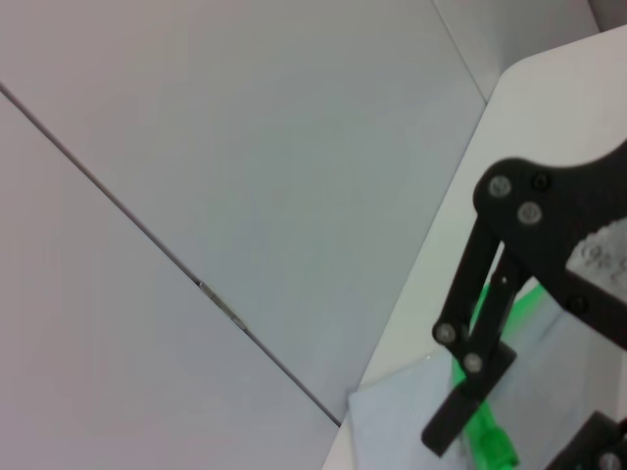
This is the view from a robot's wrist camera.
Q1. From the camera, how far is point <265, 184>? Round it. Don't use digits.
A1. Forty centimetres

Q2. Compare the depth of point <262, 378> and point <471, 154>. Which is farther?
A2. Point <471, 154>

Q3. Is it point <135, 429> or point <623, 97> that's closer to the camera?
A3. Point <135, 429>

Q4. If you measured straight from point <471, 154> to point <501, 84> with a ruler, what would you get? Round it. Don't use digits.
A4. Eleven centimetres

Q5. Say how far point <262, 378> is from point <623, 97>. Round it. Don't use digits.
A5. Thirty-seven centimetres

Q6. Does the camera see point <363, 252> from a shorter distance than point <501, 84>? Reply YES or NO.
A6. YES

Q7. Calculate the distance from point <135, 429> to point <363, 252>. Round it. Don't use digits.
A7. Twenty-two centimetres

